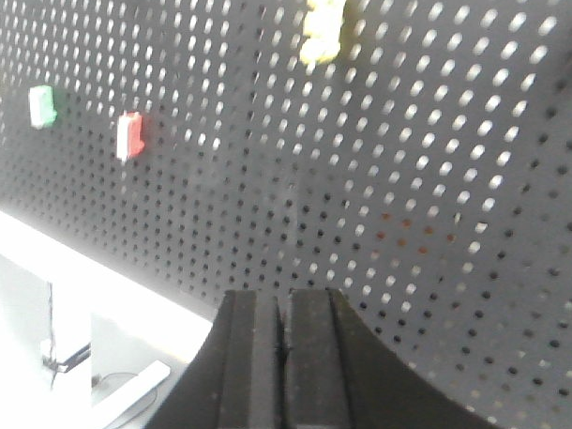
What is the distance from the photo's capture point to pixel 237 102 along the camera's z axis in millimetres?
378

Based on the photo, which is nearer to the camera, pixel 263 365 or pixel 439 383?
pixel 263 365

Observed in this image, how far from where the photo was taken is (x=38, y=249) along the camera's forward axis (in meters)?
0.564

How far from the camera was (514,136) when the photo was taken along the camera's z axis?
28.6cm

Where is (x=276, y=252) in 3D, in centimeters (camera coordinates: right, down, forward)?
(-0.9, 3.3, 40.4)

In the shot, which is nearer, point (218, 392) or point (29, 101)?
point (218, 392)

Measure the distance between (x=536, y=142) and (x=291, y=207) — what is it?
0.182 meters

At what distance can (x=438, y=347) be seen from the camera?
1.155 ft

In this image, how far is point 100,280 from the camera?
1.721ft

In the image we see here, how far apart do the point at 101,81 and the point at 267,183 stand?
0.206 metres

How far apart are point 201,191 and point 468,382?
0.877ft

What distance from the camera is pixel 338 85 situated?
33.2 cm

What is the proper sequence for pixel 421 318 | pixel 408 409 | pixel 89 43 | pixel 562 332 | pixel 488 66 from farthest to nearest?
pixel 89 43, pixel 421 318, pixel 562 332, pixel 488 66, pixel 408 409

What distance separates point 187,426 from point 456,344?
12.35 inches

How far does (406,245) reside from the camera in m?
0.341

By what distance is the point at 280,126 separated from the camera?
0.366 metres

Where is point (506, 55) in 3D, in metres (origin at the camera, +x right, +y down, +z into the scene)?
(0.130, -0.094, 0.275)

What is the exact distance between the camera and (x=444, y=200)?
1.042 ft

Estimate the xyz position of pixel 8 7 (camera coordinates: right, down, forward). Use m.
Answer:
(-0.295, -0.221, 0.489)

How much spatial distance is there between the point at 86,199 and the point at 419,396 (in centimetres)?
50.8

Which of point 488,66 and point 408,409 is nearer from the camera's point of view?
point 408,409

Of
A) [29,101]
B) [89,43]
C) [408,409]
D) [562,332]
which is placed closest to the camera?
[408,409]

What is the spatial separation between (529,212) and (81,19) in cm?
42.3
